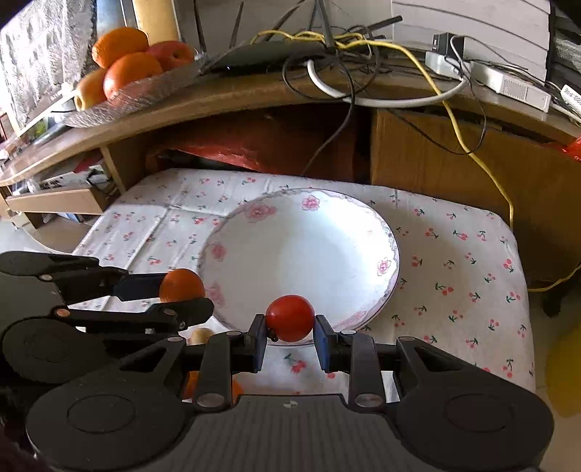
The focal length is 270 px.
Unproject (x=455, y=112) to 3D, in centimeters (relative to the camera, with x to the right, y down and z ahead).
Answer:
(17.8, -15.6, 22.3)

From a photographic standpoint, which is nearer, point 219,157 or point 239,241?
point 239,241

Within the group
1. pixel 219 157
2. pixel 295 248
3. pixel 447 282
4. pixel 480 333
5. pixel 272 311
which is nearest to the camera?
pixel 272 311

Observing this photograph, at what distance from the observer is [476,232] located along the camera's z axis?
0.253 m

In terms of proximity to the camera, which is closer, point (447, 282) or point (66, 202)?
point (447, 282)

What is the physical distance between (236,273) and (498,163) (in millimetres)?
324

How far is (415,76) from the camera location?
10.08 inches

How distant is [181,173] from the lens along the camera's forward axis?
0.407 metres

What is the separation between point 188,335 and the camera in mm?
226

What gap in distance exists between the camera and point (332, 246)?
0.881 feet

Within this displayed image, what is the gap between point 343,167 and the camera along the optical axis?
0.409m

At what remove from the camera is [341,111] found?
1.485ft

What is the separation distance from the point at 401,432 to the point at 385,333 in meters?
0.177

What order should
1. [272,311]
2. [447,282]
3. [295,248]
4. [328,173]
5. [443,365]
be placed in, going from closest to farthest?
[443,365] → [272,311] → [447,282] → [295,248] → [328,173]

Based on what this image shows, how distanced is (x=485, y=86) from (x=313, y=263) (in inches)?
15.36

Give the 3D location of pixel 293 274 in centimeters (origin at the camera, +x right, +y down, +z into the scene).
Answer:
(0.2, 1.8, 25.3)

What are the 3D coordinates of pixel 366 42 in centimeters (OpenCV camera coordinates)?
(9.3, -26.3, 24.4)

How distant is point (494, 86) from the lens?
254 millimetres

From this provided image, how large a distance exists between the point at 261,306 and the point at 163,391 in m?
0.178

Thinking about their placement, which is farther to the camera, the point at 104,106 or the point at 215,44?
the point at 215,44

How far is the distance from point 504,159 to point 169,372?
0.362 metres

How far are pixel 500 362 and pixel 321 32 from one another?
0.545 m

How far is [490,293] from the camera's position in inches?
8.17
